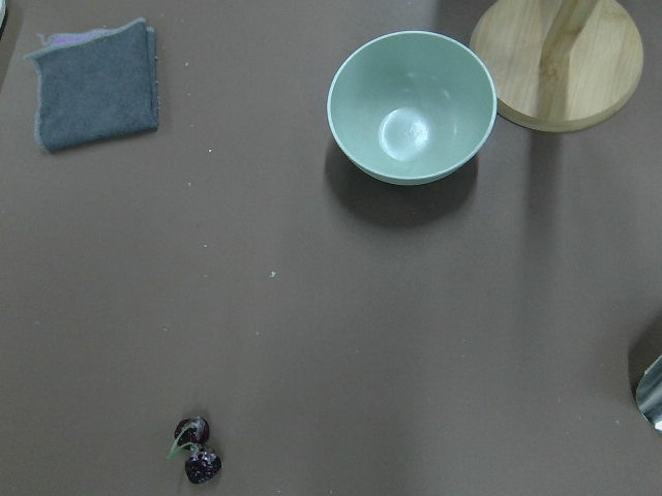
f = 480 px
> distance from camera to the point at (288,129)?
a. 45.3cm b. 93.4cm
a
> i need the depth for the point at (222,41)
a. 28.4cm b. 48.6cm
b
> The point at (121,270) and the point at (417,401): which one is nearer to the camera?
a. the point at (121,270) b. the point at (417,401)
b
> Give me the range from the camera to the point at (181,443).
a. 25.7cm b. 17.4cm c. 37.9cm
c
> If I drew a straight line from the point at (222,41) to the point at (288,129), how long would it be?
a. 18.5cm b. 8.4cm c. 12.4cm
c
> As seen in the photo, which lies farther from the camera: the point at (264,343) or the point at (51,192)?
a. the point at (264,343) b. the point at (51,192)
b
